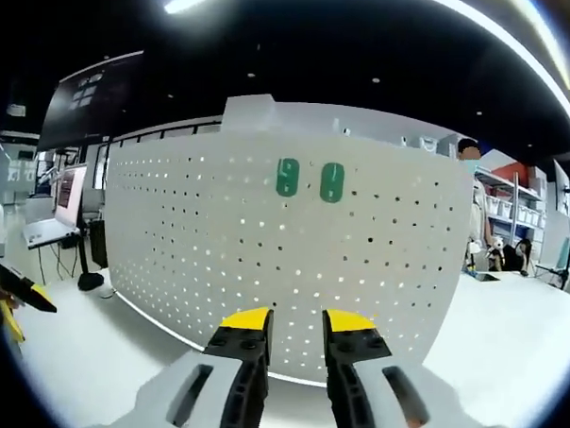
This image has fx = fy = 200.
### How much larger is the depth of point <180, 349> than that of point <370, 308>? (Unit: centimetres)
It's 5.7 cm deeper.

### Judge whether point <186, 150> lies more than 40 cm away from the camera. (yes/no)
no

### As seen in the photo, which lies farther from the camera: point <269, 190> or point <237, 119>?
Looks like point <237, 119>.

